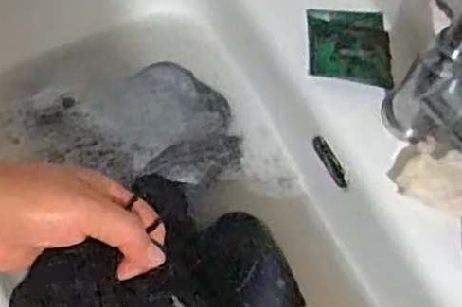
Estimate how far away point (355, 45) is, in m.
0.611
